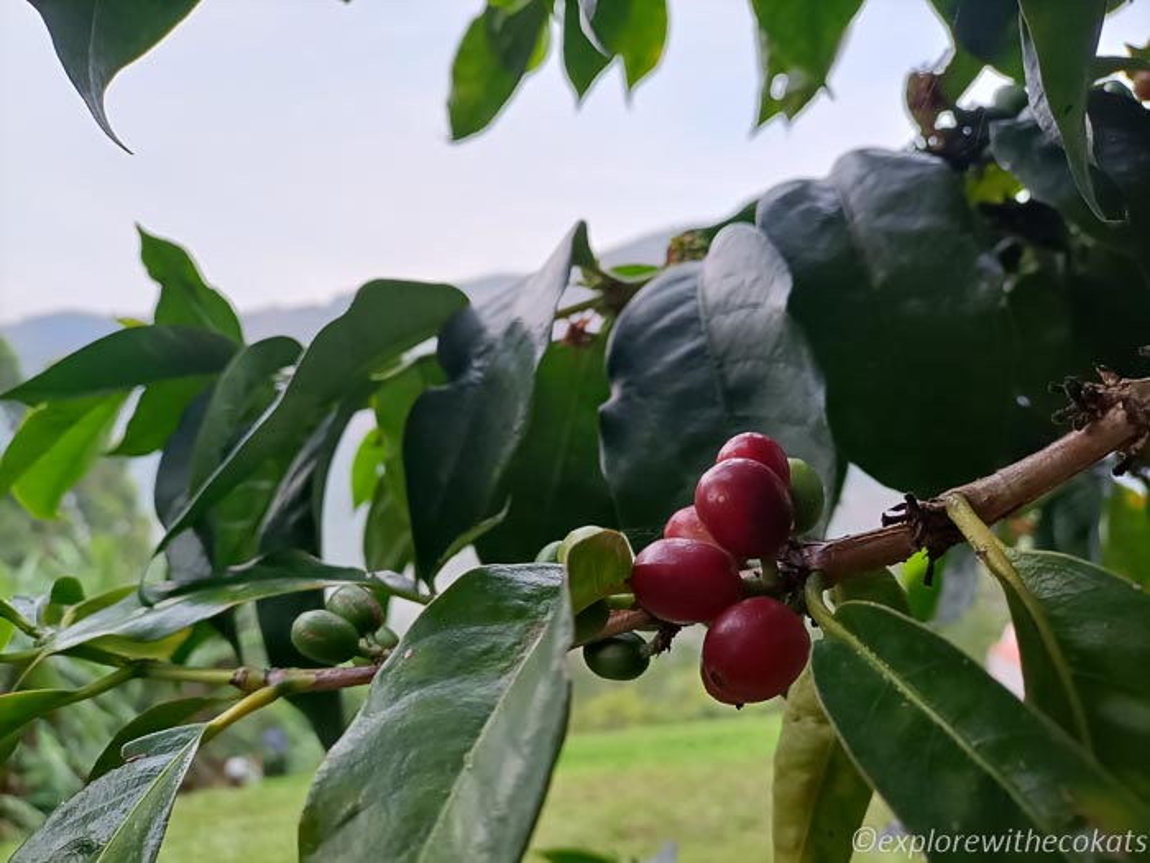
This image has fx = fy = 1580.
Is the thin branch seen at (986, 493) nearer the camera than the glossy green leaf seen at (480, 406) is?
yep
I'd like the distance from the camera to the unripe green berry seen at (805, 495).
roughly 23.8 centimeters
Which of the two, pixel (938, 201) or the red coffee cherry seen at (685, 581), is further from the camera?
pixel (938, 201)
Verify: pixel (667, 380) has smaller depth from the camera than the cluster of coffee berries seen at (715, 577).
nope
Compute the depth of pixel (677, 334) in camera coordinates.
roughly 29.3 centimeters
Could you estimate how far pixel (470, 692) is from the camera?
roughly 20.3 centimeters
